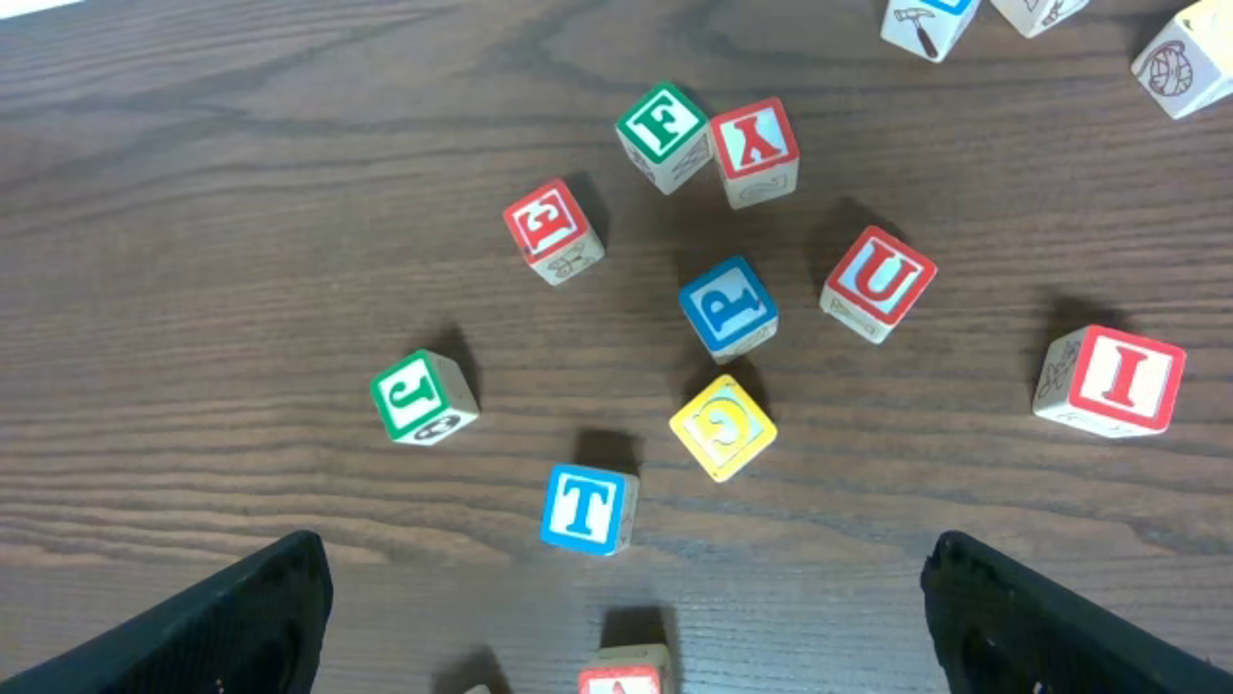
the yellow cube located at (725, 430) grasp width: 2.9 cm
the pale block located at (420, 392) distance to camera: 26.3 cm
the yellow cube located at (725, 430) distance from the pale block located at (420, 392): 12.7 cm
